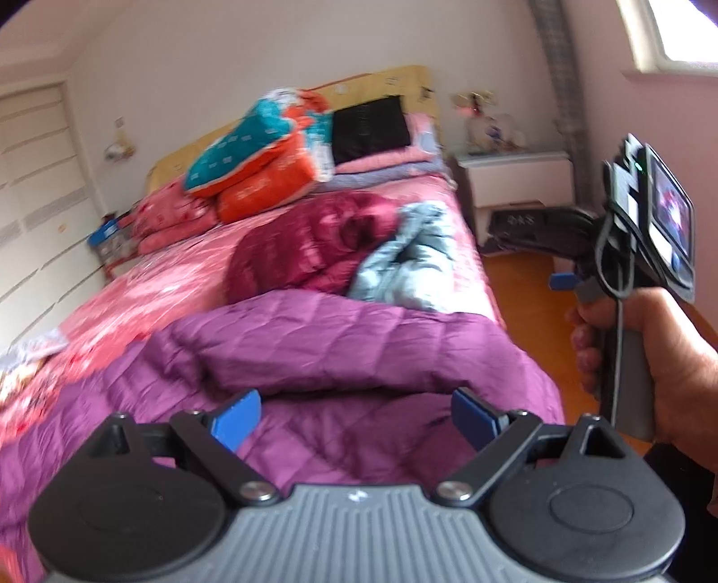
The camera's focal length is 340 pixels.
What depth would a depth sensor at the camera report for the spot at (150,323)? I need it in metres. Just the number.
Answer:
0.65
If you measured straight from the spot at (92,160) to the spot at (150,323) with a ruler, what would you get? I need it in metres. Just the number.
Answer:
2.34
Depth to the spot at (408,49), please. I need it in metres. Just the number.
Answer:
1.29
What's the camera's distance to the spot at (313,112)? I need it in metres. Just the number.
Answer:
1.29
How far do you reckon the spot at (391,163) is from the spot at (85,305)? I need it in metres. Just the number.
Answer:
1.47
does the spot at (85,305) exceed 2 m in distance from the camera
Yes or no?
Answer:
no
